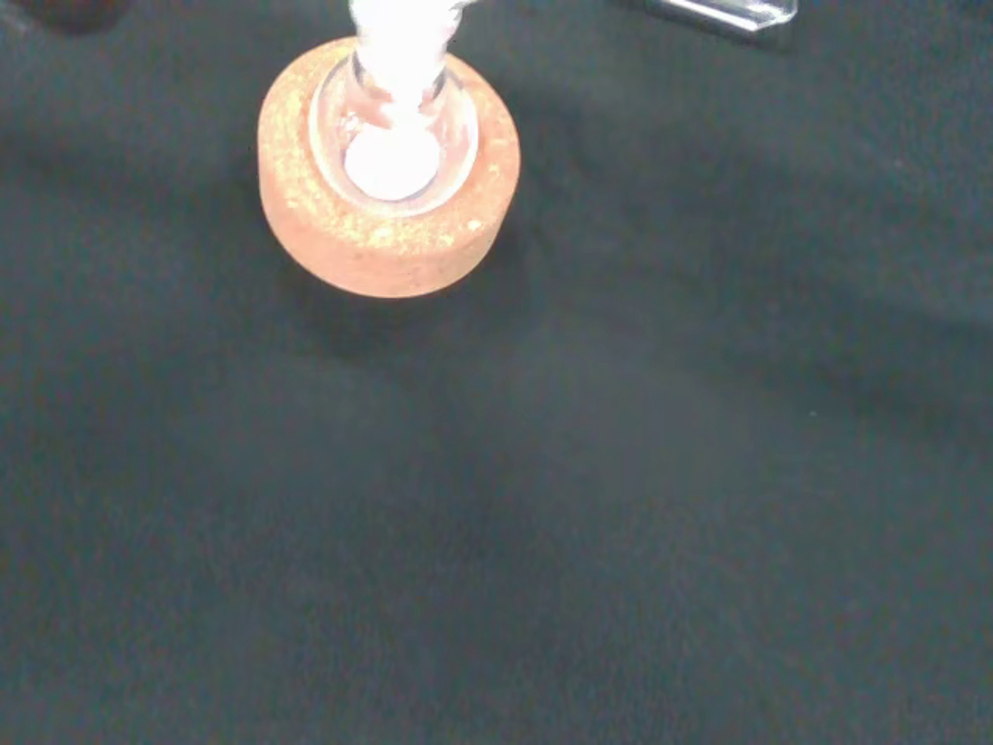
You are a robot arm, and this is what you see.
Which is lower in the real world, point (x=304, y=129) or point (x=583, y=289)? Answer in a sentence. Point (x=583, y=289) is lower.
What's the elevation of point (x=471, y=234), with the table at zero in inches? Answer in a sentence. It's 1.1 in up.
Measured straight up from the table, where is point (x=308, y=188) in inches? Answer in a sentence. It's 1.1 in up.
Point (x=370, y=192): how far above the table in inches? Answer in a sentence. Its height is 1.2 in.
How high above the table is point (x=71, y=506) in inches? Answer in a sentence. Its height is 0.0 in.
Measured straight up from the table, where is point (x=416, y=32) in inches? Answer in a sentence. It's 3.5 in up.
